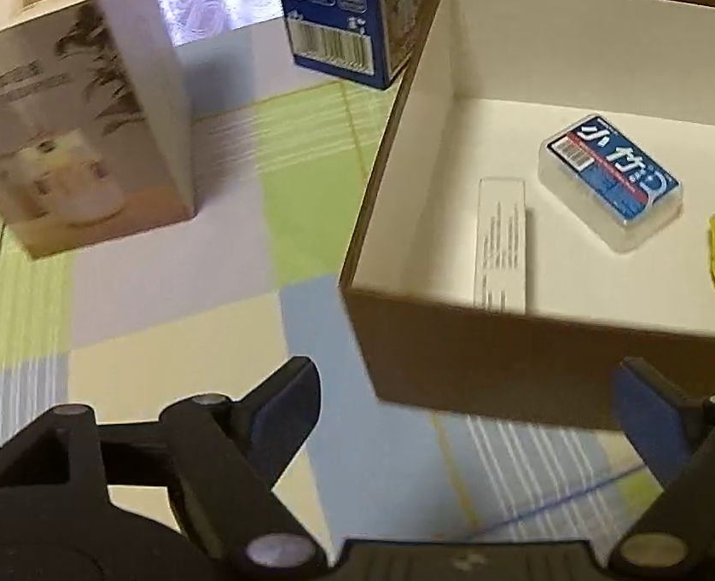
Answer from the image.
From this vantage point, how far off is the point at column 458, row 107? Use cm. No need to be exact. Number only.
45

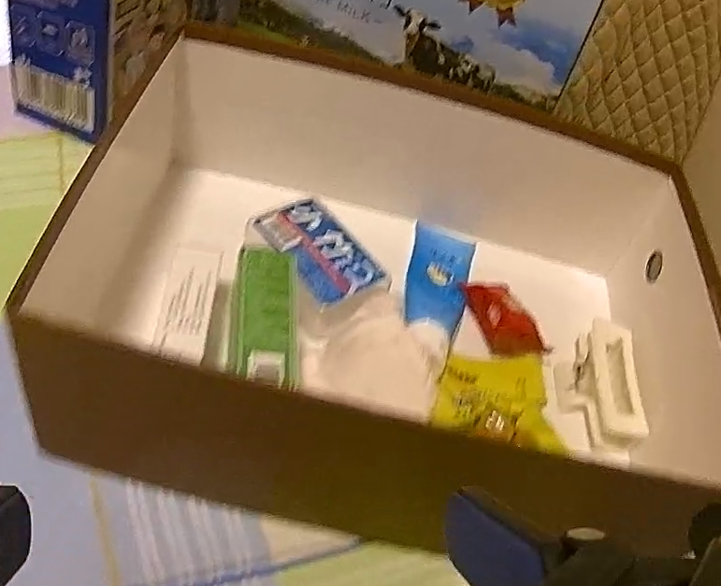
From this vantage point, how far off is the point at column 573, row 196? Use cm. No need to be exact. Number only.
47

